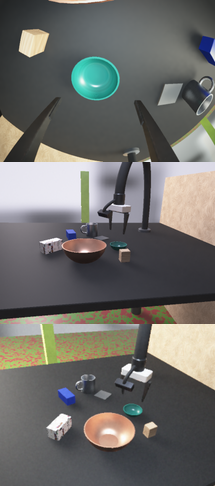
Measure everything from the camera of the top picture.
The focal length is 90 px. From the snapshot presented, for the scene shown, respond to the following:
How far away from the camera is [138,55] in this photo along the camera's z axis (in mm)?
170

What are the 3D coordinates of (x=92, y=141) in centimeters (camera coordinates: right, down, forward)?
(-5.8, 24.0, 32.0)

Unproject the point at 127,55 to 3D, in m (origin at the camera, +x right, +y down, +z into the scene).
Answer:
(0.038, -0.049, 0.169)

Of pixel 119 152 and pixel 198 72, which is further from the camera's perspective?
pixel 119 152

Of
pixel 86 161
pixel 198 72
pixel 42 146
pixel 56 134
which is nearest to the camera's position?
pixel 198 72

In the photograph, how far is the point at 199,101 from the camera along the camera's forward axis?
0.15 m

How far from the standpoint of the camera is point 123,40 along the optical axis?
0.16m

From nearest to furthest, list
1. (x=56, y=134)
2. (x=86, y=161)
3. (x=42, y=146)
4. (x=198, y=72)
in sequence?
(x=198, y=72) → (x=56, y=134) → (x=42, y=146) → (x=86, y=161)

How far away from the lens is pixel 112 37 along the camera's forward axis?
15.4 centimetres

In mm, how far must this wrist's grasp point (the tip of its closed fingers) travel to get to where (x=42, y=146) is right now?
592

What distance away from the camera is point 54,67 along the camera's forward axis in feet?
0.57

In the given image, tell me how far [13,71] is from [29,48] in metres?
0.16

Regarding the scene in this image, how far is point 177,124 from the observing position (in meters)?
0.31

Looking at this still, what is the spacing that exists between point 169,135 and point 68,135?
1.599 feet

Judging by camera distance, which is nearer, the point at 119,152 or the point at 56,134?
the point at 56,134

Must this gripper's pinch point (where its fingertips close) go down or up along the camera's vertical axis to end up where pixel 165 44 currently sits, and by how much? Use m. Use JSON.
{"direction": "up", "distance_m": 0.097}

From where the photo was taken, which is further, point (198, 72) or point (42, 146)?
point (42, 146)

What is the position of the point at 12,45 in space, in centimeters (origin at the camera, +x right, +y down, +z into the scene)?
(-24.4, -9.2, 13.7)

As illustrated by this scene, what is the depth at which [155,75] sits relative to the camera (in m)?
0.19

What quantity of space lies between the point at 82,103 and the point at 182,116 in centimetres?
39.2

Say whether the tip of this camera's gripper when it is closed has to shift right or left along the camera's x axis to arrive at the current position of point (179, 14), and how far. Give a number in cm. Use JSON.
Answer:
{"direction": "right", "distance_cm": 16.8}

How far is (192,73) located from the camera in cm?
19.1

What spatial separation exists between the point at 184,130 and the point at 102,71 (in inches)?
22.76

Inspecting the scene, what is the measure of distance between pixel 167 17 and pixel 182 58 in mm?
105

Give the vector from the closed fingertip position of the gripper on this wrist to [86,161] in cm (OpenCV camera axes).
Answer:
(-13.0, 51.0, 35.5)

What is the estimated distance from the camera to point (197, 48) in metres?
0.16

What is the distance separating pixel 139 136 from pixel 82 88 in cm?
30.8
